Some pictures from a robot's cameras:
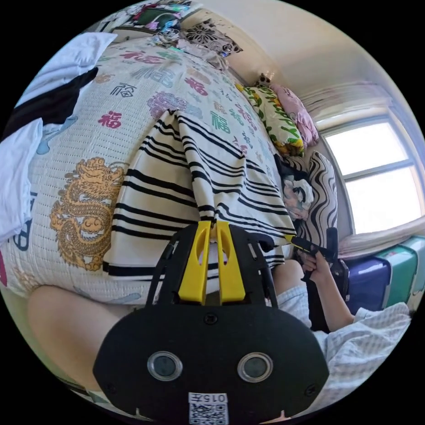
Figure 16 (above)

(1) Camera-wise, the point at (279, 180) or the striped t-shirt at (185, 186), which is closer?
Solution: The striped t-shirt at (185, 186).
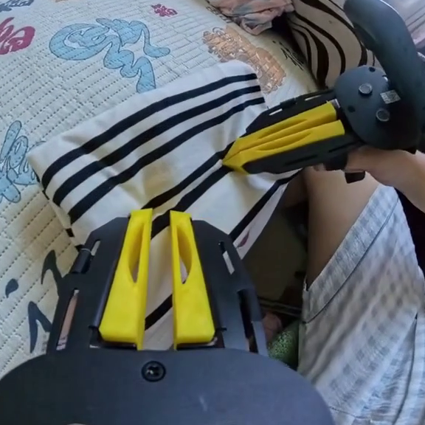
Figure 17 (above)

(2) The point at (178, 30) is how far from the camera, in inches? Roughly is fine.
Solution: 11 inches.
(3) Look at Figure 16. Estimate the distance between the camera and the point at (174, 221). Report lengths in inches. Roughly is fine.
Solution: 9 inches.
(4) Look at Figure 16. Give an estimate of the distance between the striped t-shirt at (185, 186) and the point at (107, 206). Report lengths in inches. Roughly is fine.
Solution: 6 inches.
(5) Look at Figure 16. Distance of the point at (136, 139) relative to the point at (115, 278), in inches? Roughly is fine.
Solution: 10 inches.
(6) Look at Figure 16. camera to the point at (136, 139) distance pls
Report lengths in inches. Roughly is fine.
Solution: 8 inches.
